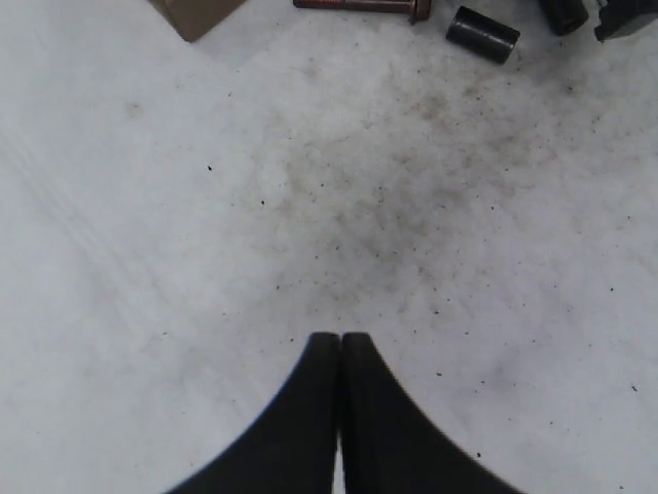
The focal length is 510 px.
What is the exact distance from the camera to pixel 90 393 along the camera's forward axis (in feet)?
0.821

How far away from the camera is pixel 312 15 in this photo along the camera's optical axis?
11.01 inches

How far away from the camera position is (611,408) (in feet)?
0.781

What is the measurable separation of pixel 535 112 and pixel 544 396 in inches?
5.54

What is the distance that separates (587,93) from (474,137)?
63mm

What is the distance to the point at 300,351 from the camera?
249mm

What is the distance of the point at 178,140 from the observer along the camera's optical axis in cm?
27.1

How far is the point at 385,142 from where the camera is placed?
0.870 feet

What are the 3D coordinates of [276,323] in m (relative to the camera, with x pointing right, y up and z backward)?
(-0.027, -0.049, -0.252)

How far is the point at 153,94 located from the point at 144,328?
124 mm

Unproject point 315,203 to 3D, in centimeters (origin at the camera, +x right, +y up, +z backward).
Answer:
(-0.8, 1.1, -26.1)

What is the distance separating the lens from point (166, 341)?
0.829 feet

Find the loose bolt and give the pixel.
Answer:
[361,5]

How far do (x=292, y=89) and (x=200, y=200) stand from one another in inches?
3.02

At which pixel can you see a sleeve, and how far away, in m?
[482, 35], 0.259 m

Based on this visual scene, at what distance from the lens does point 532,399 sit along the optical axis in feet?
0.788
